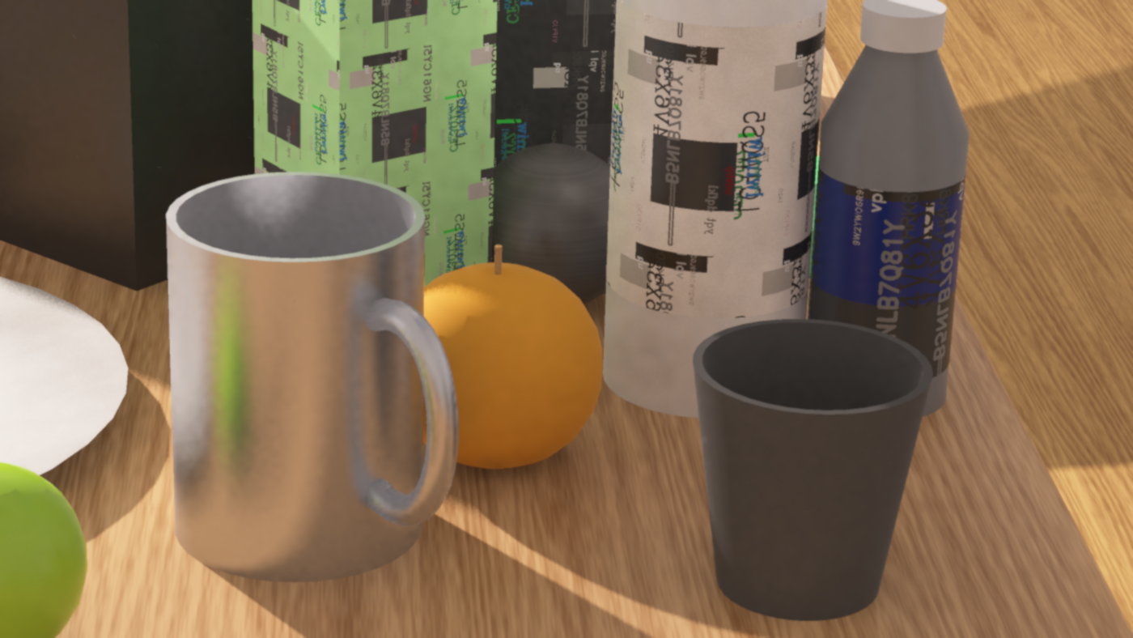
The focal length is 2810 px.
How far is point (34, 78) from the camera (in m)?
1.14
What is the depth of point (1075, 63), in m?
4.02
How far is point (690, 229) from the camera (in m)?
1.01
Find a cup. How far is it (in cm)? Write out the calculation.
Pixel: (806, 467)
Endpoints: (751, 611), (824, 320)
Size in pixels = sqrt((824 - 751)**2 + (611 - 320)**2) = 300 px
True size ~ 9.9 cm
Depth = focal length * true size / size in pixels = 2810 * 9.9 / 300 = 92.7 cm
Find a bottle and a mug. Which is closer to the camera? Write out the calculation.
Bottle: pixel (893, 188), depth ~ 100.6 cm
Mug: pixel (303, 376), depth ~ 88.3 cm
Depths: 88.3 < 100.6
Closer: mug
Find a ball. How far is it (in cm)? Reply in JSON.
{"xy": [554, 214], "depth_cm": 109.1}
